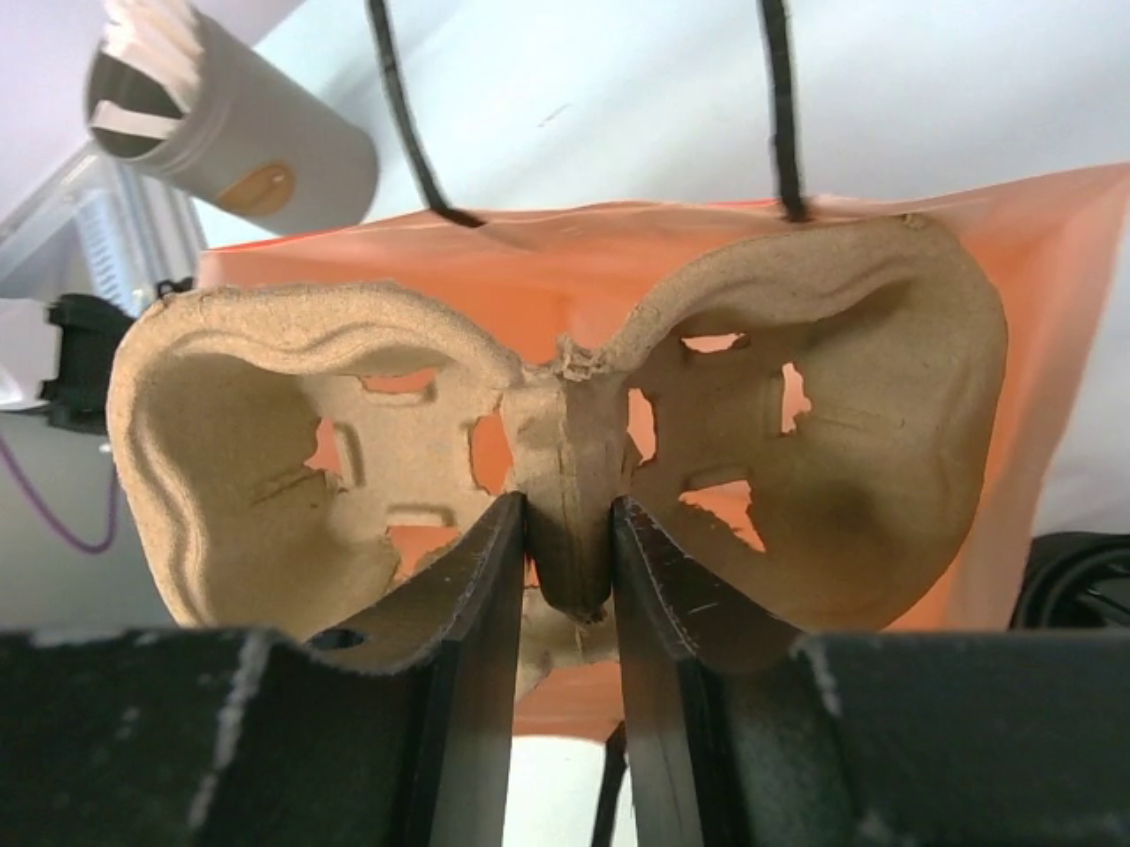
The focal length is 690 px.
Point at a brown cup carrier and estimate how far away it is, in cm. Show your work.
Position in the image: (880, 307)
Edges: (137, 516), (993, 424)
Size in pixels = √((993 − 137)² + (516 − 424)²) = 861 px
Physical size ≈ 20.0 cm
Distance = focal length × physical size / size in pixels = 690 × 20.0 / 861 = 16.0 cm
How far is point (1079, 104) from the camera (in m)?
0.356
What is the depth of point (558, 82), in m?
0.476
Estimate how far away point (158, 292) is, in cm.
59.5
